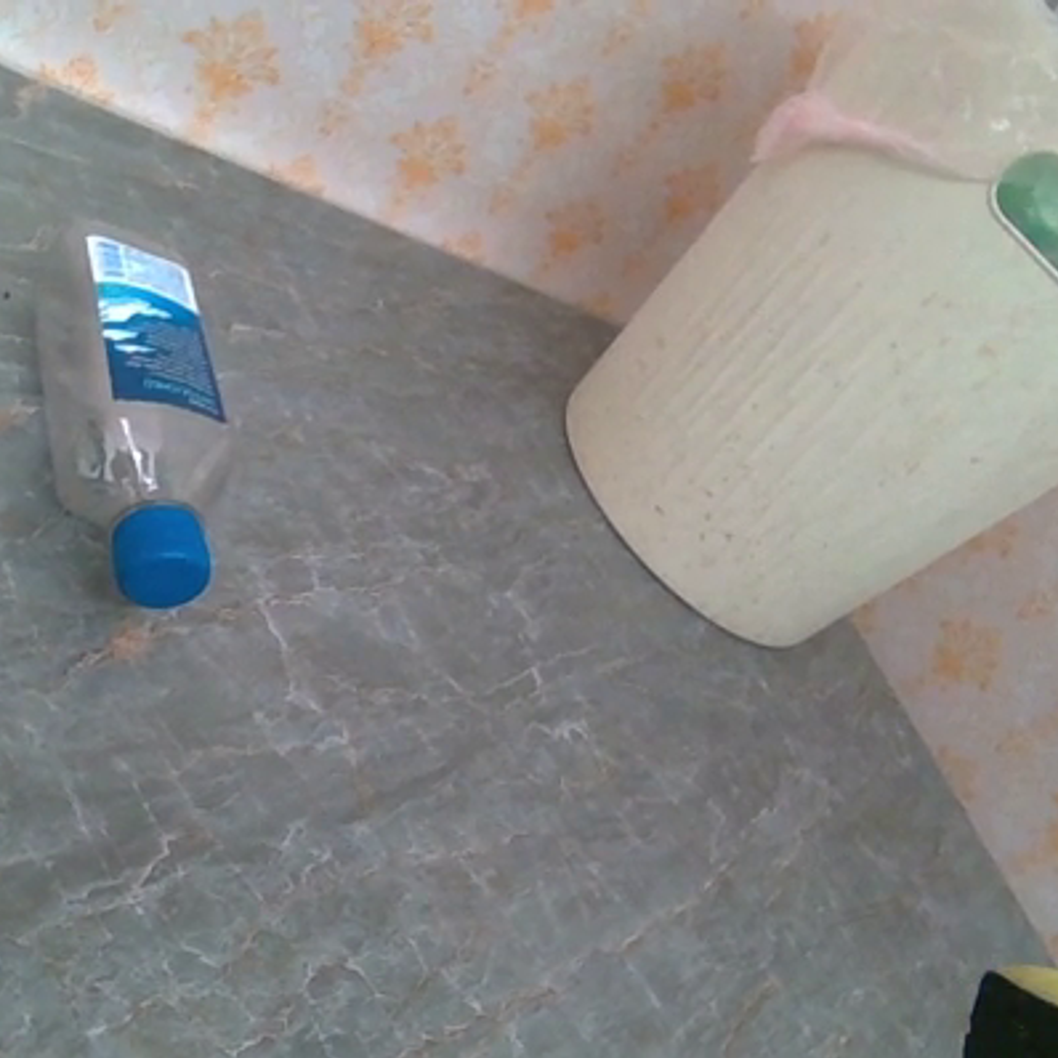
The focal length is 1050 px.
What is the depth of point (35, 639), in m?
0.33
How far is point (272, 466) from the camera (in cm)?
45.1
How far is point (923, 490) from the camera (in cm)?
52.5
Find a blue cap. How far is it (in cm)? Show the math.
Location: (163, 559)
Opposite edges: (162, 506), (162, 607)
Size in the image = 607 - 506 = 101 px
Actual size ≈ 3.2 cm
Depth = focal length · actual size / size in the image = 1050 · 3.2 / 101 = 33.3 cm
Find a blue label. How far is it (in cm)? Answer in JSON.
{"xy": [144, 293], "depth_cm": 37.3}
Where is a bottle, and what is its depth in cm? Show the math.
Location: (139, 431)
Opposite edges: (50, 425), (221, 403)
Size in the image = √((221 - 50)² + (425 - 403)²) = 172 px
Actual size ≈ 5.9 cm
Depth = focal length · actual size / size in the image = 1050 · 5.9 / 172 = 36.0 cm
